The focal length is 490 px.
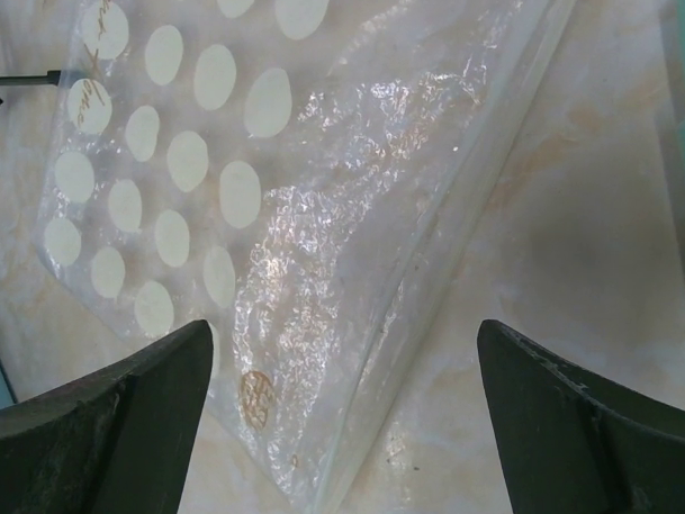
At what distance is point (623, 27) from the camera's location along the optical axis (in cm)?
14.3

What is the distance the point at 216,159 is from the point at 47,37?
18.4 cm

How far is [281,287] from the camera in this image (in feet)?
0.734

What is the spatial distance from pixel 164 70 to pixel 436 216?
17.3 cm

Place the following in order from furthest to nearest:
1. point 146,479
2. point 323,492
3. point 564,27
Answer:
point 323,492 > point 564,27 > point 146,479

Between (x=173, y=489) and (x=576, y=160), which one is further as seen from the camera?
(x=576, y=160)

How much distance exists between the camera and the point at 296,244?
21.7 cm

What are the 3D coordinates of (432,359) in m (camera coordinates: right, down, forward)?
(0.034, 0.039, 0.183)

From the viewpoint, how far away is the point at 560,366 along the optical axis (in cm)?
10.4

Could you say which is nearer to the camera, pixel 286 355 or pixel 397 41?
pixel 397 41

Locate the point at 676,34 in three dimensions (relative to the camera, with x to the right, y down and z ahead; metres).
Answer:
(0.096, -0.064, 0.135)

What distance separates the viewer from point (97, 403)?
0.086 metres

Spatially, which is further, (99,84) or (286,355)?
(99,84)

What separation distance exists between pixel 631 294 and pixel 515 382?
0.059 m

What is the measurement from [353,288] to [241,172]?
8.1cm

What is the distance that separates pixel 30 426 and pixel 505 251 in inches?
5.57

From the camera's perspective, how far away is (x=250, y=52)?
22.6 cm

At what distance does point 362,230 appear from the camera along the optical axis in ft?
0.649

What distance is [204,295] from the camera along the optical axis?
0.831 feet

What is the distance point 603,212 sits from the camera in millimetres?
148

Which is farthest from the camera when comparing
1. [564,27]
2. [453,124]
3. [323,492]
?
[323,492]

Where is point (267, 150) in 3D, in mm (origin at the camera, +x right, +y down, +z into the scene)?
(-34, -49, 224)
